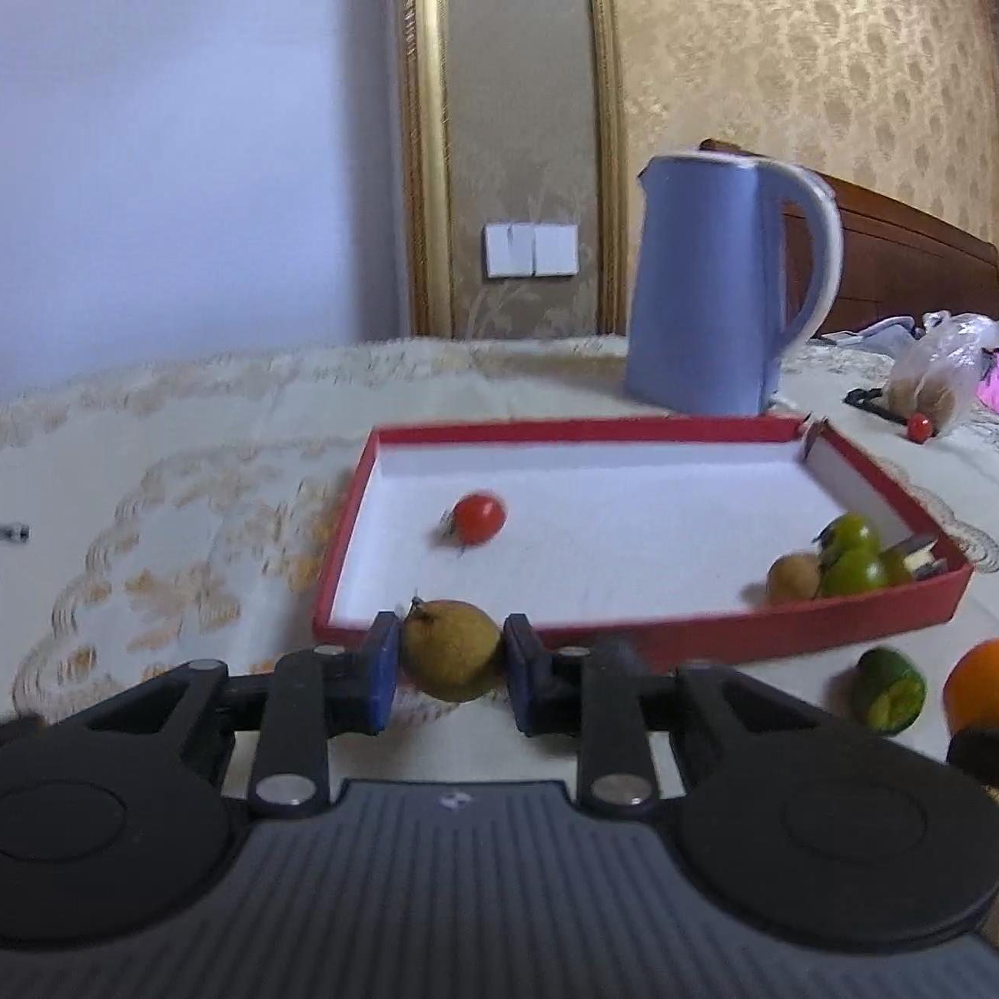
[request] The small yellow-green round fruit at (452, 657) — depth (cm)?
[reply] 13.1 cm
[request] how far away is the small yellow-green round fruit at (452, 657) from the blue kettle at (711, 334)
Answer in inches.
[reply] 15.9 in
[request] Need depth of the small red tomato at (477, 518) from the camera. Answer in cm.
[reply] 28.5 cm
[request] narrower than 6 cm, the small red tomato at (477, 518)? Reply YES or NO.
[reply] YES
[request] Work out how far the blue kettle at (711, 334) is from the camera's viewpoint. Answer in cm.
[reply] 43.0 cm
